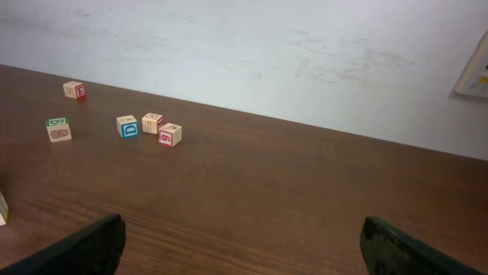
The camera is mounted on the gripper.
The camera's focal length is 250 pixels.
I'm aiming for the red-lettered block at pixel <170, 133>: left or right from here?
left
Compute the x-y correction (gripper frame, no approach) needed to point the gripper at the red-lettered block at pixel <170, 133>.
left by 131 millimeters, down by 108 millimeters
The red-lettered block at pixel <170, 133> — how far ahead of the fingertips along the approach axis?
336 millimeters
